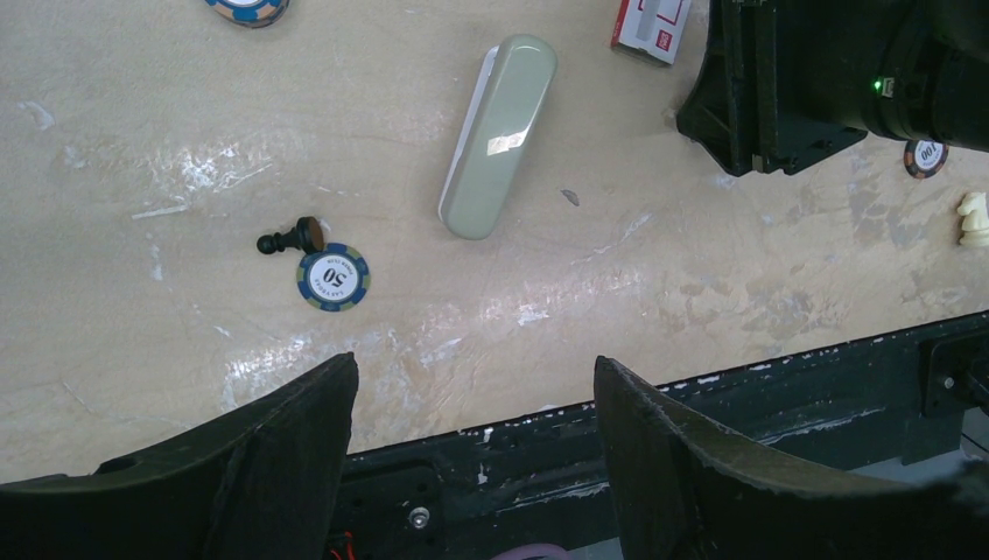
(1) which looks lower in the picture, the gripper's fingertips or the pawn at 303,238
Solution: the gripper's fingertips
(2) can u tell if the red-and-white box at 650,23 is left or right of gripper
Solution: right
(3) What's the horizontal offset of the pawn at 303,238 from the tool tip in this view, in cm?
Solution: left by 9.5
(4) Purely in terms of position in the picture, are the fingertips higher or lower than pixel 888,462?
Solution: higher
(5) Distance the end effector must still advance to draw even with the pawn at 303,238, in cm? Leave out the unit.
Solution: 11.1
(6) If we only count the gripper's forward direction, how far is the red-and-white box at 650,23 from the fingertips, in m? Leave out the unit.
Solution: 0.224
